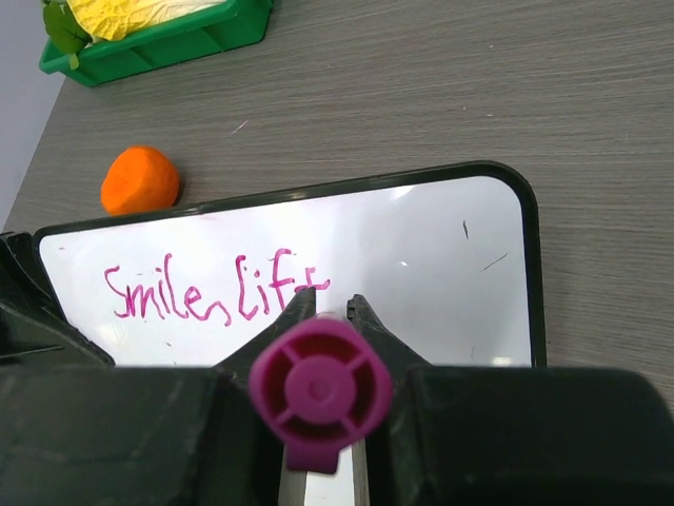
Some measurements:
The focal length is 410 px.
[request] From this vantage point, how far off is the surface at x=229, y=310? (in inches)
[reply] 8.8 inches
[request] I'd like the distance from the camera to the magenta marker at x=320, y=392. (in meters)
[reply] 0.050 meters
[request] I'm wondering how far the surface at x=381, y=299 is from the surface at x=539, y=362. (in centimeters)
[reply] 7.0 centimeters
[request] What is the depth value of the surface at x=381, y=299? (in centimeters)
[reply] 18.6 centimeters
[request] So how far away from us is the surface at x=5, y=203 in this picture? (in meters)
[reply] 0.622 meters
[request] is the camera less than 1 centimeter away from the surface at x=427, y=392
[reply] no
